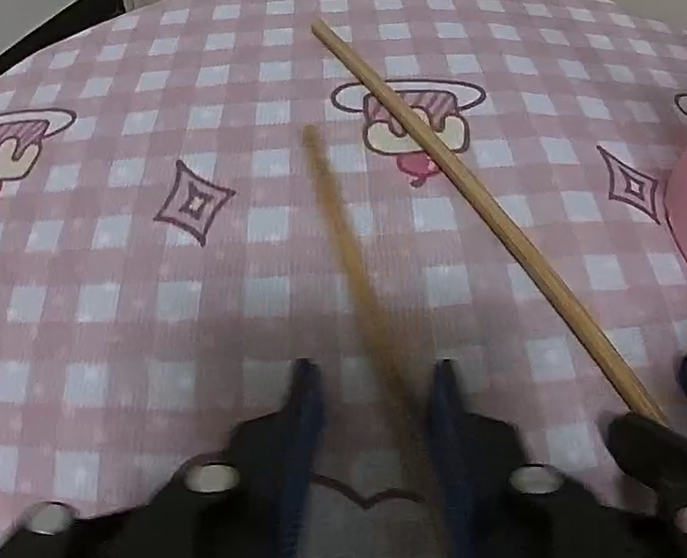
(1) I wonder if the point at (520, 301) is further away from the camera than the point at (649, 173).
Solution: No.
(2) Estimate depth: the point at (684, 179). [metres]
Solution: ~0.15 m.
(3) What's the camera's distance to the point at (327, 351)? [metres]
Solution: ~0.13 m.
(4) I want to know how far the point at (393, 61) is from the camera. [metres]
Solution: ~0.20 m.
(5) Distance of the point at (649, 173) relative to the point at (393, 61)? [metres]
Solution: ~0.10 m.
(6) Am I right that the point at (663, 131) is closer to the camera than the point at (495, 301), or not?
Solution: No.
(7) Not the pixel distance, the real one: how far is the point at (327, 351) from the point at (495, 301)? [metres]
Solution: ~0.05 m.
